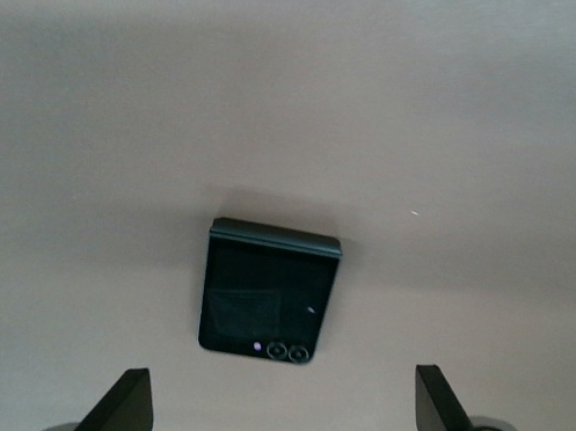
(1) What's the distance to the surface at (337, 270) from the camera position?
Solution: 26.1 centimeters
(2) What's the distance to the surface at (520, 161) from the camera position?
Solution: 22.9 centimeters
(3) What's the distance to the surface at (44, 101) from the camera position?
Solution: 22.8 centimeters
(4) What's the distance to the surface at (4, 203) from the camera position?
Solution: 25.1 centimeters
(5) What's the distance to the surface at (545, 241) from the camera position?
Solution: 24.8 centimeters
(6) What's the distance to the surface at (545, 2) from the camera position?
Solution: 19.8 centimeters
